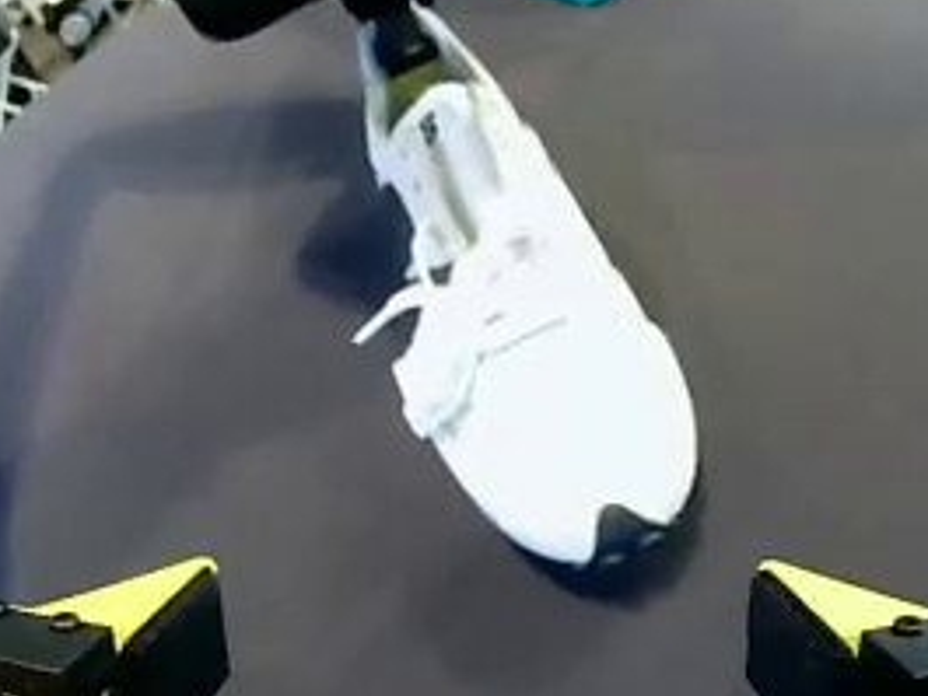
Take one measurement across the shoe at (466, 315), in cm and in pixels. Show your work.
Physical size ~ 9.5 cm
Edges: (396, 360), (594, 233)
Size in the image = sqrt((594 - 396)**2 + (360 - 233)**2) = 235 px
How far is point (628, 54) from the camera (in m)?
0.49
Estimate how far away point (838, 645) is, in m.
0.08
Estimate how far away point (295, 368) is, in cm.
40.9
